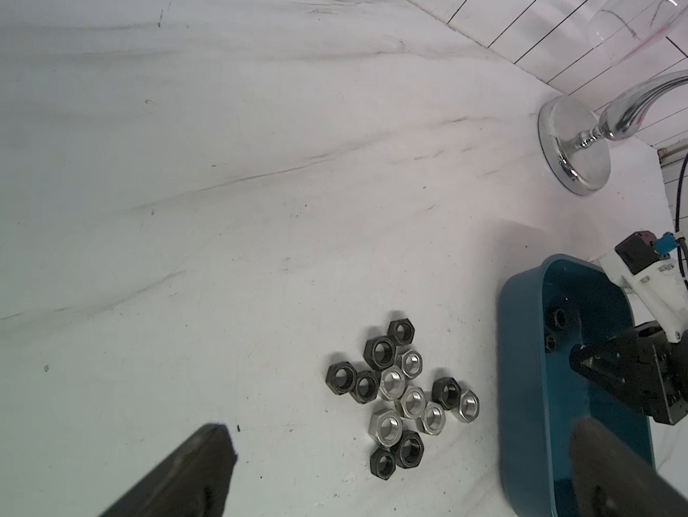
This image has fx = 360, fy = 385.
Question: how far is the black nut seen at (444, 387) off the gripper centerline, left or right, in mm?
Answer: 53 millimeters right, approximately.

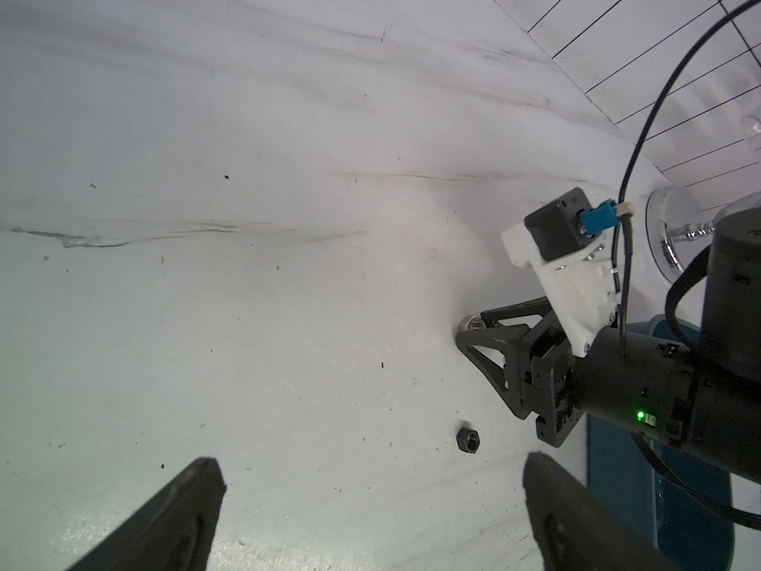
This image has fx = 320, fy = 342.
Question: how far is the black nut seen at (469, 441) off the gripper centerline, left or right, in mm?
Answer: 100 millimeters right, approximately.

